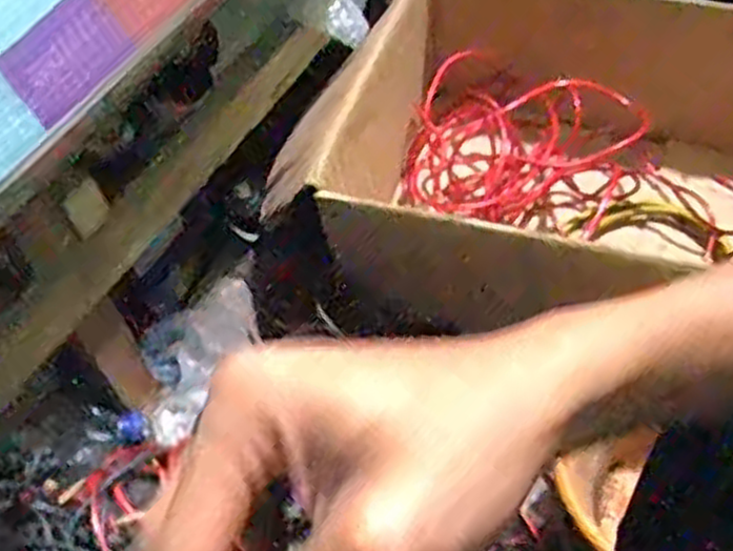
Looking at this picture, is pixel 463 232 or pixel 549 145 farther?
pixel 549 145

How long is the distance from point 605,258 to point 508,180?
275 mm

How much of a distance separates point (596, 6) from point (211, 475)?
2.848 ft

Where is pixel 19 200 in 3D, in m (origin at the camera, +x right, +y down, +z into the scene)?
(-0.294, -0.064, 0.692)

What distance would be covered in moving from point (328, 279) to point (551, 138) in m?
0.358

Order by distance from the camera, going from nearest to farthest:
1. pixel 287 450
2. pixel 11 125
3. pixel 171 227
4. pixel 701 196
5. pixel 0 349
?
pixel 287 450, pixel 11 125, pixel 0 349, pixel 171 227, pixel 701 196

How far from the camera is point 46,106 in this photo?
1.790 feet

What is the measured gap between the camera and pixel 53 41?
0.549 metres

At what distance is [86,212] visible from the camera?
744 millimetres

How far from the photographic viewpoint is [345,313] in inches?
31.99

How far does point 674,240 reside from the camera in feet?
3.033

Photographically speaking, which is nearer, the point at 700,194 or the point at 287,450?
the point at 287,450

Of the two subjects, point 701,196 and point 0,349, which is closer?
point 0,349

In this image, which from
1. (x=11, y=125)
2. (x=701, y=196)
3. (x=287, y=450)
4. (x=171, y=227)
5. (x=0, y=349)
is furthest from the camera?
(x=701, y=196)

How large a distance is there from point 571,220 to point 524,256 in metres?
0.263

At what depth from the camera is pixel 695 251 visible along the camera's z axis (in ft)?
2.991

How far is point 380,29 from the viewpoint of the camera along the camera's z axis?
89.2 cm

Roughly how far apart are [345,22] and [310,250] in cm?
26.0

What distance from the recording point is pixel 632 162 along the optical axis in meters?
0.958

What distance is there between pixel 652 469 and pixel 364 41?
57.8 cm

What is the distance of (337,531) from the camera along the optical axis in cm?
18.9

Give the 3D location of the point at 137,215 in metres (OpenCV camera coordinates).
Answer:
(-0.225, -0.059, 0.800)

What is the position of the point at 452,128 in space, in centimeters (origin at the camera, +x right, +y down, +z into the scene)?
(10.6, -18.1, 100.6)
